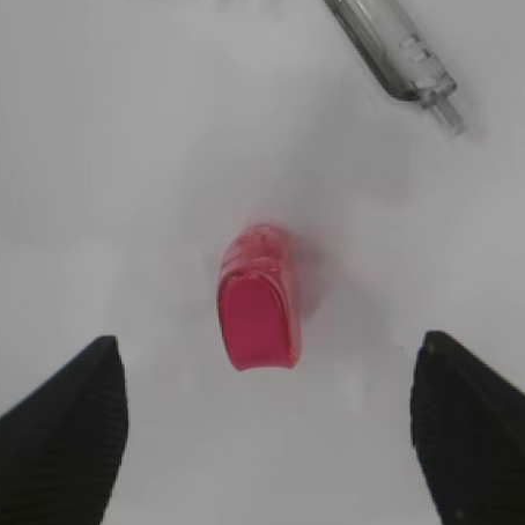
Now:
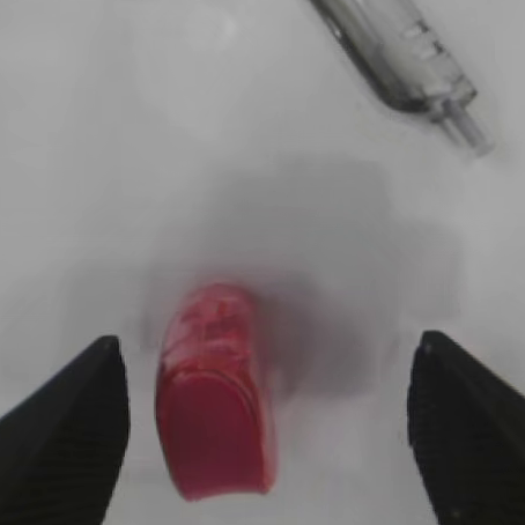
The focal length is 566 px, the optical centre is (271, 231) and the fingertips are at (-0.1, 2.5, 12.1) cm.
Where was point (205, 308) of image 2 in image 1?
[253, 237]
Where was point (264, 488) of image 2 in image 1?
[290, 364]
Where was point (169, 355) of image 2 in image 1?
[227, 266]
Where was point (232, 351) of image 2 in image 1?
[271, 265]
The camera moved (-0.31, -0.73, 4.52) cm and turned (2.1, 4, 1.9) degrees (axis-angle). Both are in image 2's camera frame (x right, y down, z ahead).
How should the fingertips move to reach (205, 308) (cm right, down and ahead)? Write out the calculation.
Same point in image 1: (253, 237)
Lens distortion: small
With the camera's turn undone = (253, 237) rotated by (-2.1, -4, -1.9) degrees = (214, 259)
Shift in y = 259 - 308 = -49 px
Pixels from centre = 259 - 231 = 28 px
Depth = (focal length · move down - pixels from centre · move ahead) / shift = (566 · (-0.73) - 28 · 4.52) / (-49) = (-413.18 - 126.56) / (-49) = -539.74 / (-49) = 11.0 cm
Right of the camera = (x - centre x) · depth / focal length = (205 - 271) · 11.0 / 566 = -1.3 cm
Down from the camera = (y - centre y) · depth / focal length = (308 - 231) · 11.0 / 566 = 1.5 cm
Offset = (right, down, depth) - fingertips = (-1.3, 1.5, 11.0) - (-0.1, 2.5, 12.1) = (-1.2, -1.0, -1.1) cm
Between the fingers? maybe
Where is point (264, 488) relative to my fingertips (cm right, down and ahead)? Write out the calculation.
Same point in image 1: (290, 364)
Lens distortion: small
With the camera's turn undone = (290, 364) rotated by (-2.1, -4, -1.9) degrees = (255, 386)
Shift in y = 386 - 488 = -102 px
Pixels from centre = 386 - 231 = 155 px
Depth = (focal length · move down - pixels from centre · move ahead) / shift = (566 · (-0.73) - 155 · 4.52) / (-102) = (-413.18 - 700.6) / (-102) = -1113.78 / (-102) = 10.9 cm
Right of the camera = (x - centre x) · depth / focal length = (264 - 271) · 10.9 / 566 = -0.1 cm
Down from the camera = (y - centre y) · depth / focal length = (488 - 231) · 10.9 / 566 = 4.9 cm
Offset = (right, down, depth) - fingertips = (-0.1, 4.9, 10.9) - (-0.1, 2.5, 12.1) = (0.0, 2.4, -1.2) cm
Between the fingers? maybe
